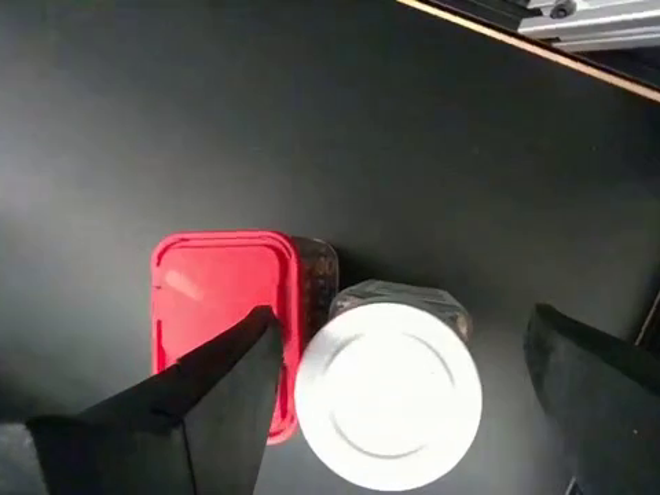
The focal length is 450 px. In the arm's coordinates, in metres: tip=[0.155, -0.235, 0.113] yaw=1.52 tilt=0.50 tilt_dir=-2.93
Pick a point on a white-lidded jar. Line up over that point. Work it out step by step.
White-lidded jar: at (389, 392)
Going straight down, the gripper lands at: (402, 329)
Gap right in the picture: about -0.002 m
Gap up in the picture: about -0.014 m
Picture right, in the arm's axes = (cos(yaw), sin(yaw)) = (cos(1.52), sin(1.52)) = (0.051, 0.999)
Picture up, in the arm's axes = (-sin(yaw), cos(yaw)) = (-0.999, 0.051)
Move = gap right * picture right + gap up * picture up = -0.002 * (0.051, 0.999) + (-0.014) * (-0.999, 0.051) = (0.014, -0.003) m
New position = tip + move = (0.155, -0.235) + (0.014, -0.003) = (0.169, -0.238) m
Distance to move = sqrt(0.014^2 + (-0.003)^2) = 0.014 m
Lined up already (within 0.02 m)? 0.014 < 0.02, so yes
